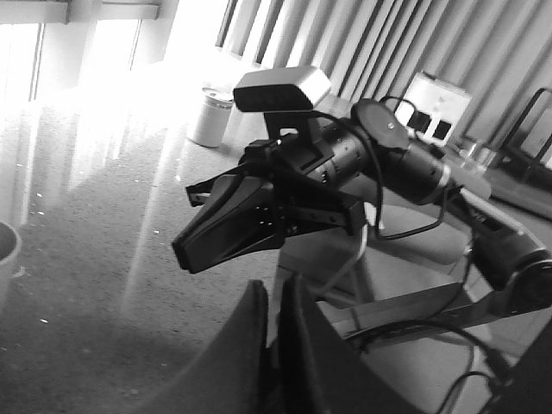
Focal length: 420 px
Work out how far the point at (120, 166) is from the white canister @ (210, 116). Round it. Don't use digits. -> twenty-eight centimetres
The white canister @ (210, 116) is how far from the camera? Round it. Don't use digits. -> one hundred two centimetres
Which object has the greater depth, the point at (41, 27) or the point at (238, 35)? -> the point at (238, 35)
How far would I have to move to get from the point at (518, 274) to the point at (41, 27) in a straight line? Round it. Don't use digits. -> one hundred sixty-six centimetres
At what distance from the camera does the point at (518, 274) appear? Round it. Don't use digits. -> forty-nine centimetres
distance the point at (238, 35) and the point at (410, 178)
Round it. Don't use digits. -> two hundred eleven centimetres
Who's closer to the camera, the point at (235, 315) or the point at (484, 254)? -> the point at (235, 315)
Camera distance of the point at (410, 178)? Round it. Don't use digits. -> forty-five centimetres
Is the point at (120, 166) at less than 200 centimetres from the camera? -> yes
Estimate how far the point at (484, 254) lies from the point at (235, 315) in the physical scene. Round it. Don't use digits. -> fifty-one centimetres
